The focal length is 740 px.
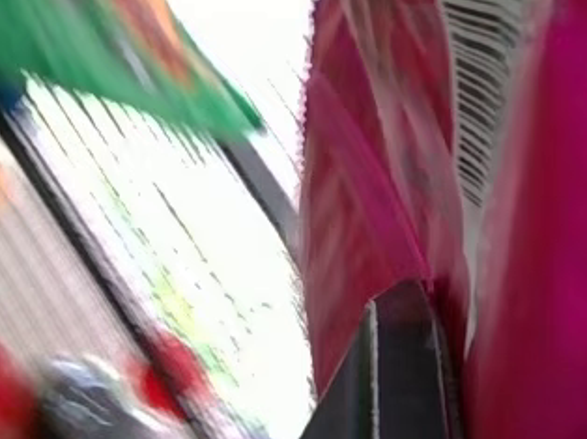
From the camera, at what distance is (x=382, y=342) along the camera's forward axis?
2.96 inches

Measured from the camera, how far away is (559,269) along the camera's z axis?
58mm

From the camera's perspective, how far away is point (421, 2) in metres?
0.087

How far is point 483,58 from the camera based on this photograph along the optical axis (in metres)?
0.075

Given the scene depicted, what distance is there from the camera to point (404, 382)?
2.79 inches

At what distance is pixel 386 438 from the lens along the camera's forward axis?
0.065m

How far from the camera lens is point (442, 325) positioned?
0.082 metres

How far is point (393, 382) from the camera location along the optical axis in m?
0.071

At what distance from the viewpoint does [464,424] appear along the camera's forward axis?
2.64 inches
